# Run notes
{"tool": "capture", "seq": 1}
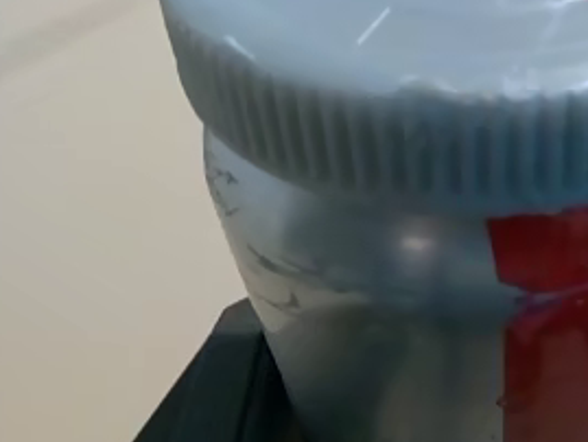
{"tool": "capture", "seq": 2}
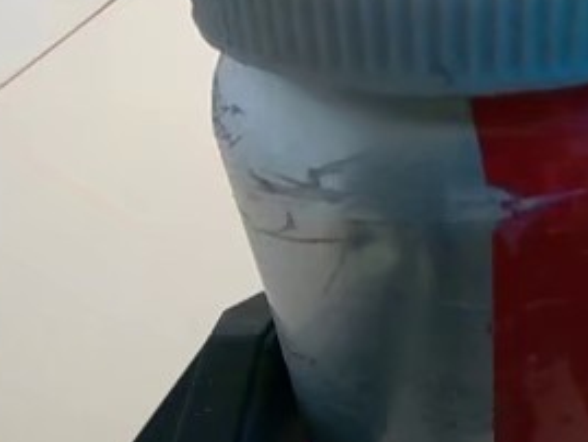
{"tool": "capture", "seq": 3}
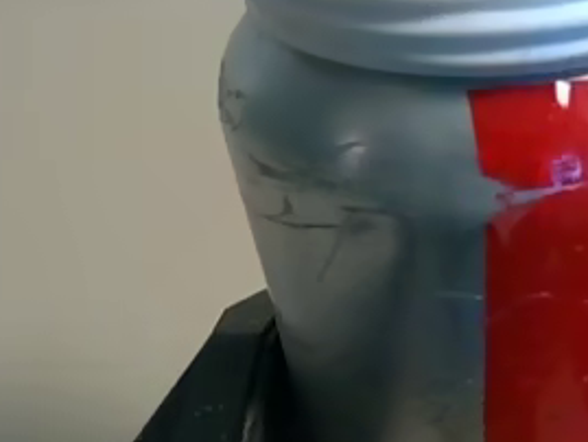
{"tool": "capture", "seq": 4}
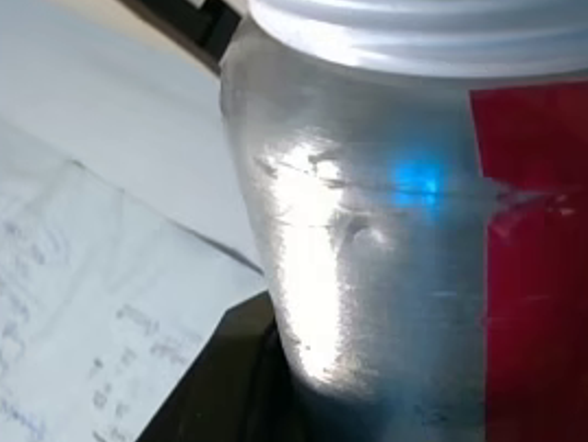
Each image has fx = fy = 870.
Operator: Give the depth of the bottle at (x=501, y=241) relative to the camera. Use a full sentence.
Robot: The bottle at (x=501, y=241) has a depth from the camera of 6.9 centimetres.
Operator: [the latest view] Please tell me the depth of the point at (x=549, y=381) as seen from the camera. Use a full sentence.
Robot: The picture puts the point at (x=549, y=381) at a depth of 7.6 centimetres.
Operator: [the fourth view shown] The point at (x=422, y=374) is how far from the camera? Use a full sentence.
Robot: Measured from the camera, the point at (x=422, y=374) is 7.8 centimetres away.
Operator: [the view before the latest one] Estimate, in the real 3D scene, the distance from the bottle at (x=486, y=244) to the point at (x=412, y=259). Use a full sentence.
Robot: In the real scene, the bottle at (x=486, y=244) and the point at (x=412, y=259) are separated by 0.6 centimetres, point to point.
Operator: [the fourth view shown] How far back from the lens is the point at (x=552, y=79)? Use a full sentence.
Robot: The distance between the lens and the point at (x=552, y=79) is 6.7 centimetres.
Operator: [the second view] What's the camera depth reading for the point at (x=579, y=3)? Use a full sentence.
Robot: Looking through the camera, the point at (x=579, y=3) is about 6.3 centimetres away.
